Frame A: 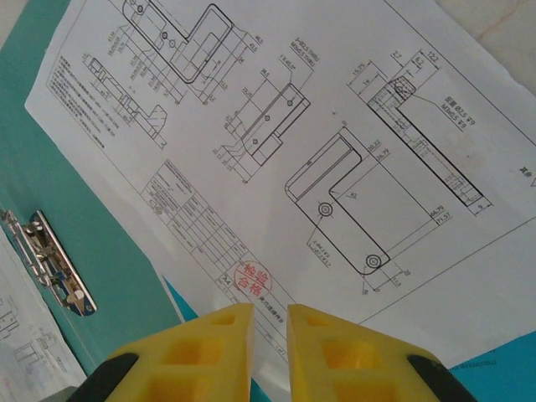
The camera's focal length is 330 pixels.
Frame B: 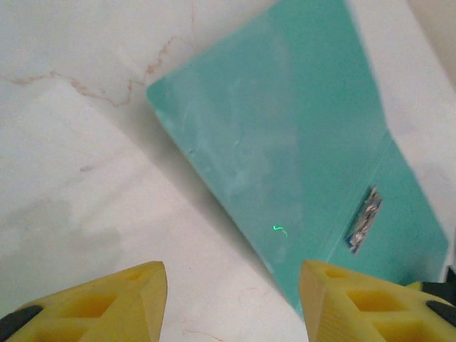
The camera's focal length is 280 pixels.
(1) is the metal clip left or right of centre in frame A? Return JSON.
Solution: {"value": "left"}
